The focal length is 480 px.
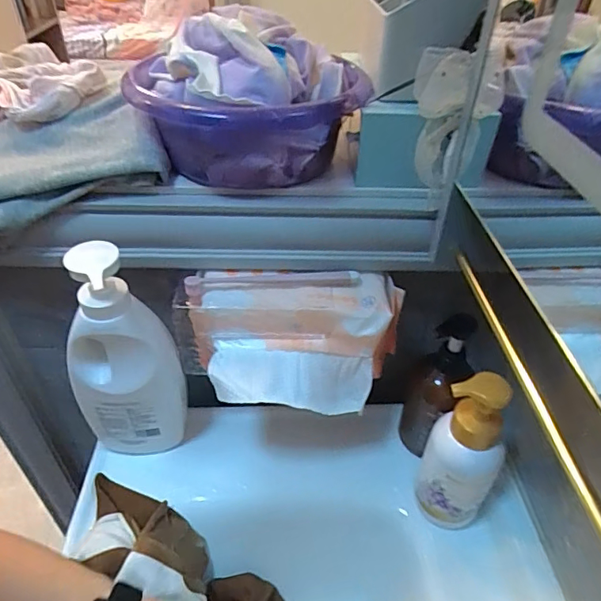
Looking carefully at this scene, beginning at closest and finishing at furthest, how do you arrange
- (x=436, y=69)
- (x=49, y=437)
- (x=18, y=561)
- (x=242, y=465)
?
(x=18, y=561) < (x=436, y=69) < (x=242, y=465) < (x=49, y=437)

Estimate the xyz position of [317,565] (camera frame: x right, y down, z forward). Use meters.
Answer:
(0.021, 0.325, 0.587)

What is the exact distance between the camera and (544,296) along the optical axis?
20.65 inches

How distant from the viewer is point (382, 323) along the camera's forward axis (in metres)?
0.51

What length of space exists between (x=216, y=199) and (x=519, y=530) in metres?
0.48

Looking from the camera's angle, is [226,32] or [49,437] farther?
[49,437]

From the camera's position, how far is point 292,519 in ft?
1.91

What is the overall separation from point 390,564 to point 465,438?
0.22 m

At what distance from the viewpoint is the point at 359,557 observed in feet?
1.90

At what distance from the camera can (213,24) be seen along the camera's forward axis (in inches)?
19.02

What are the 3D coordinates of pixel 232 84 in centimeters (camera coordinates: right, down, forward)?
(-6.4, -20.3, 45.0)

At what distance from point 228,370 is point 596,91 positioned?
0.45 meters

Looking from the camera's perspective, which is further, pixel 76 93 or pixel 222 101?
pixel 76 93

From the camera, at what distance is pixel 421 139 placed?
423 mm

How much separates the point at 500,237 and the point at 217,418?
0.42 meters

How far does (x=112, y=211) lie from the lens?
1.620ft

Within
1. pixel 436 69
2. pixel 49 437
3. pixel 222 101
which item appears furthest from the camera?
pixel 49 437

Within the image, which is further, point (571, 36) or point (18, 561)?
point (571, 36)

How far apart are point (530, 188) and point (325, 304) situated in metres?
0.25

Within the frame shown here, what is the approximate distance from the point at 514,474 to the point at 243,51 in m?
0.53

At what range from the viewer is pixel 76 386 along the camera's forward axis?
0.52 metres

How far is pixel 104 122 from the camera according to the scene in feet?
1.66

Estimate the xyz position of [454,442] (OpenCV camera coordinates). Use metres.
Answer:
(0.153, 0.141, 0.476)
